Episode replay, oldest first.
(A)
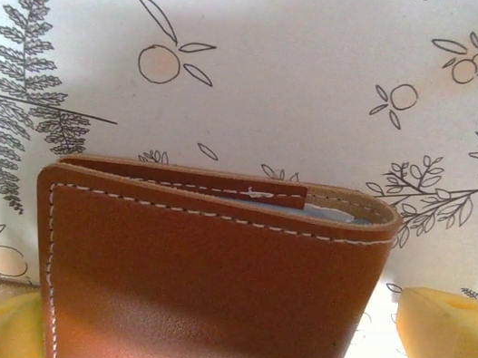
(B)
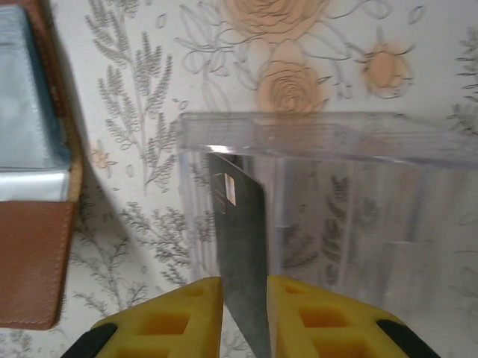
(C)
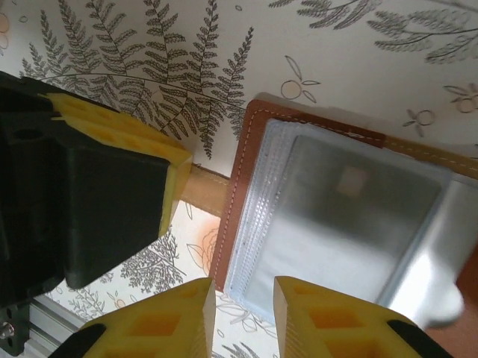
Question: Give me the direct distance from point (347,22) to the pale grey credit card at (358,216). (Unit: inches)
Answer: ~3 inches

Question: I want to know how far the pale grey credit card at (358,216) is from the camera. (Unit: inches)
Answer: ~4 inches

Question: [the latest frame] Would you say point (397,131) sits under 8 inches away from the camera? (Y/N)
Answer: Y

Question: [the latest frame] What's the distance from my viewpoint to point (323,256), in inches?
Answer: ~5 inches

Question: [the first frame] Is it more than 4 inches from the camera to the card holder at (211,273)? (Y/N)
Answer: N

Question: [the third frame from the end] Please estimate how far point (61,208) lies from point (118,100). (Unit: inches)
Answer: ~1 inch

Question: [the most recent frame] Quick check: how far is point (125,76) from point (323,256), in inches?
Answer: ~5 inches

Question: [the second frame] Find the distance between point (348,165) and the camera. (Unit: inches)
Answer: ~5 inches

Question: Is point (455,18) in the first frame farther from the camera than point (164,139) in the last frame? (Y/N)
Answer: N

